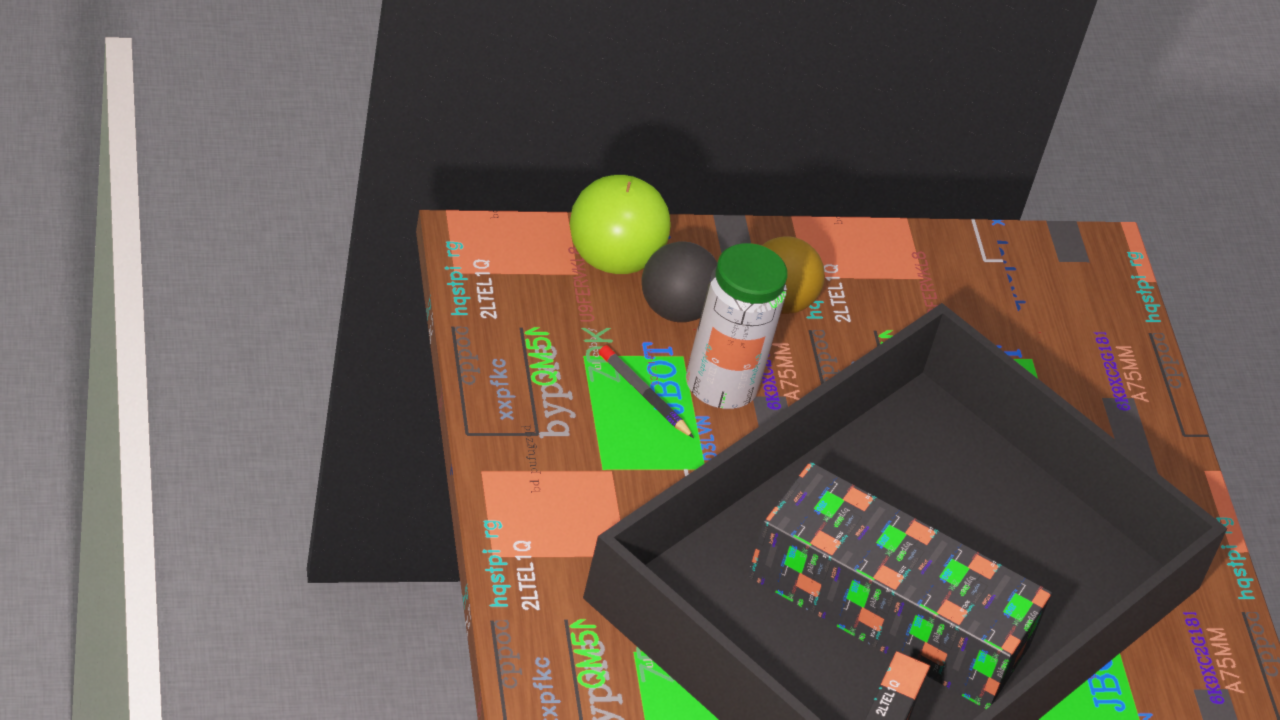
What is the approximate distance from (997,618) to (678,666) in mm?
241

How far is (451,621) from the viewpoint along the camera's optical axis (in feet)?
11.043

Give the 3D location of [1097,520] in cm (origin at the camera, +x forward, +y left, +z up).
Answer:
(250.4, -36.8, -12.9)

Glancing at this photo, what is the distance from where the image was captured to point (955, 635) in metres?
2.322

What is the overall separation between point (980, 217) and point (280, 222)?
1.004 metres

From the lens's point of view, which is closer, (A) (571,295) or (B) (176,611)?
(A) (571,295)

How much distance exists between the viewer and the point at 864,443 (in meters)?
2.520

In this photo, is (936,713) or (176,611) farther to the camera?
(176,611)

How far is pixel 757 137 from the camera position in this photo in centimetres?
296.0

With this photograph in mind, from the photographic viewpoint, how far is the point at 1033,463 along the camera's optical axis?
253.5cm

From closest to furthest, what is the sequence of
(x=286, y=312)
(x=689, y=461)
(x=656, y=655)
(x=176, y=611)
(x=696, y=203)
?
1. (x=656, y=655)
2. (x=689, y=461)
3. (x=696, y=203)
4. (x=176, y=611)
5. (x=286, y=312)

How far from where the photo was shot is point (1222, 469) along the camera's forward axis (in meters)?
3.707

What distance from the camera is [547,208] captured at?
117.80 inches

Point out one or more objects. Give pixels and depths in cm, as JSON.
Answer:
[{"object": "jar", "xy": [737, 326], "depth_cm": 244.7}, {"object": "pencil", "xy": [644, 390], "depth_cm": 251.2}]

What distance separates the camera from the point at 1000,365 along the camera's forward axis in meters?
2.512

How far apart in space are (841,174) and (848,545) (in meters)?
0.735

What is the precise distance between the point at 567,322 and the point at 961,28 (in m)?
0.559

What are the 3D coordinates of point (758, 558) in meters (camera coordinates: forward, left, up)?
(2.384, -0.091, -0.152)
